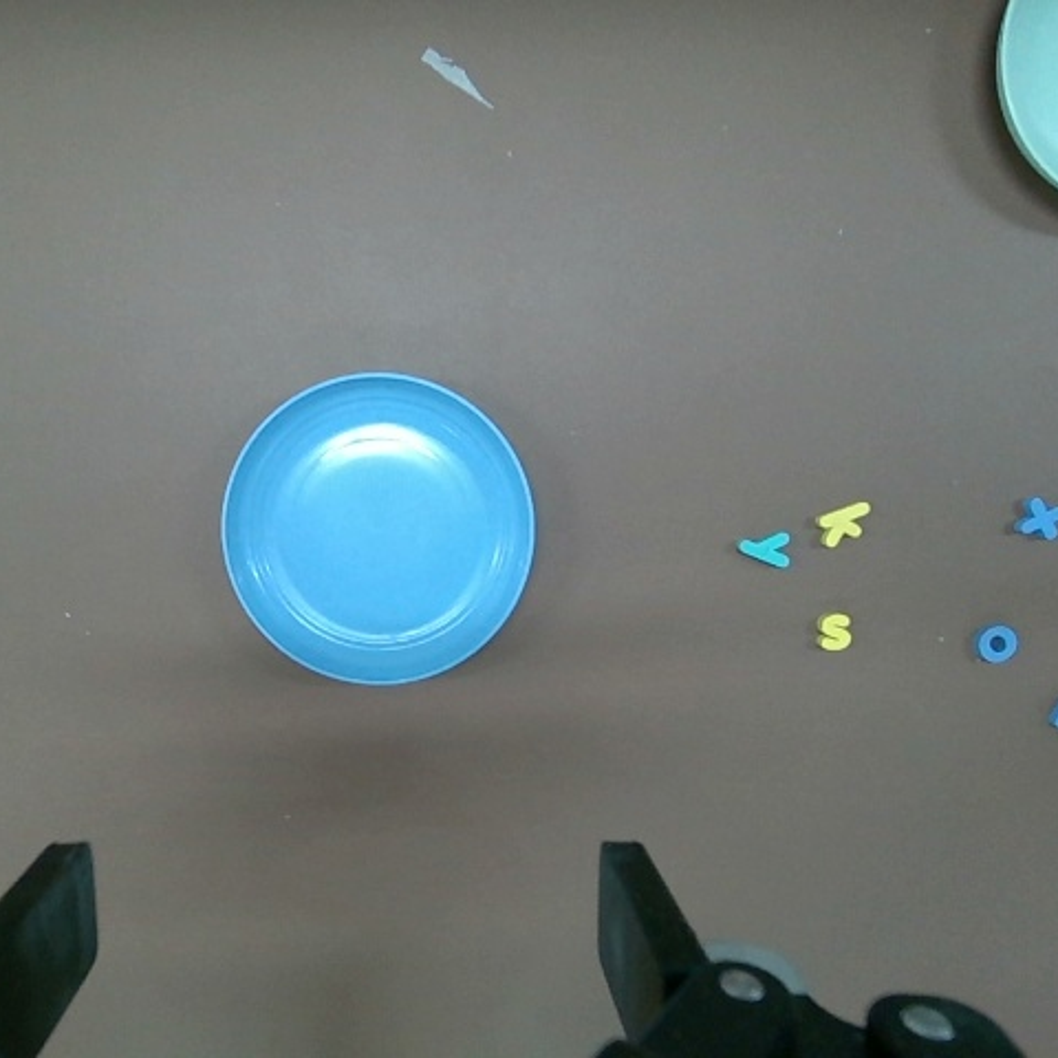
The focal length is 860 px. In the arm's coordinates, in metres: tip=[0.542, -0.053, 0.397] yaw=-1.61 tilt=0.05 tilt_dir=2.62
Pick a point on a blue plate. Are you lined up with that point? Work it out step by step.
Blue plate: at (375, 530)
Where the gripper would land: (402, 553)
Gap right in the picture ≈ -0.018 m
Gap up in the picture ≈ 0.015 m
Picture right, in the arm's axes = (cos(yaw), sin(yaw)) = (cos(-1.61), sin(-1.61)) = (-0.039, -0.999)
Picture up, in the arm's axes = (-sin(yaw), cos(yaw)) = (0.999, -0.039)
Move = gap right · picture right + gap up · picture up = -0.018 · (-0.039, -0.999) + 0.015 · (0.999, -0.039) = (0.016, 0.017) m
New position = tip + move = (0.542, -0.053) + (0.016, 0.017) = (0.558, -0.036) m
Length of the move = √(0.016² + 0.017²) = 0.023 m
Lined up (within 0.02 m)? 0.023 ≥ 0.02, so no
